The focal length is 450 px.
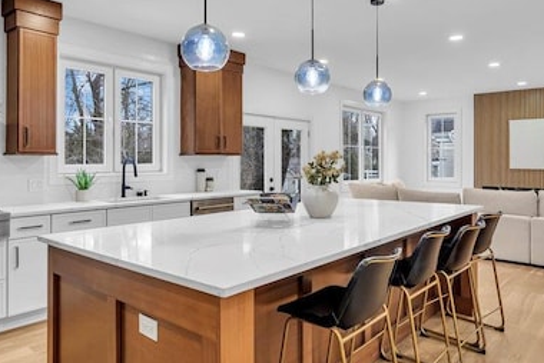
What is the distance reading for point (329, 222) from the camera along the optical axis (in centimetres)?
288

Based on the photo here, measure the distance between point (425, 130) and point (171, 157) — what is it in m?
6.59

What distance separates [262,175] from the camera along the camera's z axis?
260 inches

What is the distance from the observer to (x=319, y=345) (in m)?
2.52

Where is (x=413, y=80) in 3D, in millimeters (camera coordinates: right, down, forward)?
(2437, -1743, 7540)

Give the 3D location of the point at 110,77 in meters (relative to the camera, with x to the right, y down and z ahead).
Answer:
(-1.69, -1.11, 4.85)

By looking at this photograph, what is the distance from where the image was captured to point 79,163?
462 cm

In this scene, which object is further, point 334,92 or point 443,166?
point 443,166

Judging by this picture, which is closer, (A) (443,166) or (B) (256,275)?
(B) (256,275)

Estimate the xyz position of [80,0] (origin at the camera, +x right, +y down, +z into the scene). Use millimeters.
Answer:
(-1655, -1586, 3972)

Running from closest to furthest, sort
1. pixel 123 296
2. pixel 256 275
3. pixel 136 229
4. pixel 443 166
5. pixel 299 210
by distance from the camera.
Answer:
pixel 256 275 → pixel 123 296 → pixel 136 229 → pixel 299 210 → pixel 443 166

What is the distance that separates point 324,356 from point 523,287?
116 inches

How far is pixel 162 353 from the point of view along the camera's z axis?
1.87 metres

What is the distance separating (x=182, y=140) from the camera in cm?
531

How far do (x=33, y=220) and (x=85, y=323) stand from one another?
1.82m

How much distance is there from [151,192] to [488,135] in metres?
6.90

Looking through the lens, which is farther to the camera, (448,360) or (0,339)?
(0,339)

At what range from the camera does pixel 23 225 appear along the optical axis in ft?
12.1

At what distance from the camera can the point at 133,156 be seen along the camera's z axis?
199 inches

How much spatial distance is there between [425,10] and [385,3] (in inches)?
17.6

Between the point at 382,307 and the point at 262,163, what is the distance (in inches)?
174

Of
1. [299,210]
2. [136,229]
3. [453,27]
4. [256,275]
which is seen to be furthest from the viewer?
[453,27]

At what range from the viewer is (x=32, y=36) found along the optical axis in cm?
393
